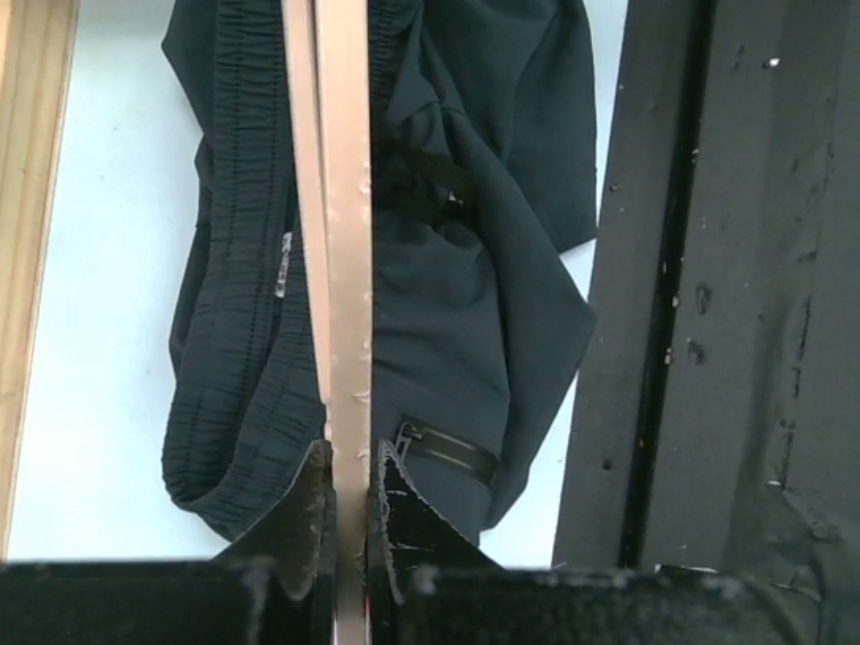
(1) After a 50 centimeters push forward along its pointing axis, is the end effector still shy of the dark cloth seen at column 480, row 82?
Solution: No
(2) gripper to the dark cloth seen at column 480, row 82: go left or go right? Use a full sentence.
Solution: From the hand's current position, the dark cloth seen at column 480, row 82 is to the right.
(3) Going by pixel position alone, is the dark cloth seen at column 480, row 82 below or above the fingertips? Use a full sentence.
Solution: In the picture, the dark cloth seen at column 480, row 82 is above the fingertips.
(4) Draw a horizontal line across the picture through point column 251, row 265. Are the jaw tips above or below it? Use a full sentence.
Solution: The jaw tips appear below point column 251, row 265 in the picture.
